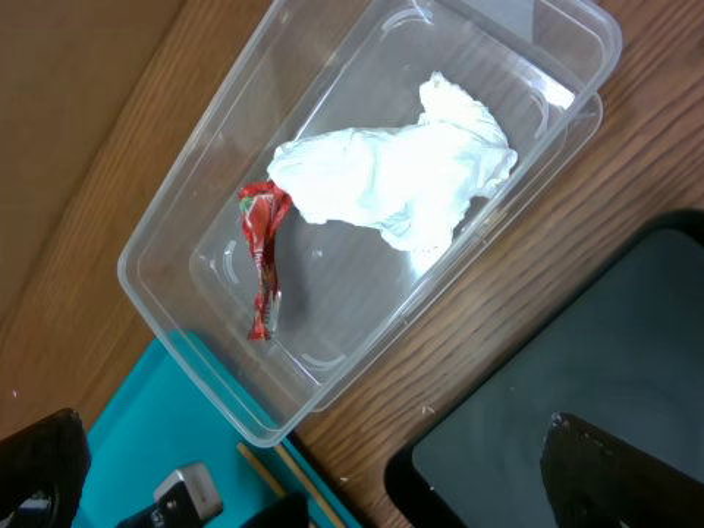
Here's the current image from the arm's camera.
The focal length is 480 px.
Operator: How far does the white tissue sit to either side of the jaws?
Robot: Right 54 mm
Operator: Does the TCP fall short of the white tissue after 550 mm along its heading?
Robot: No
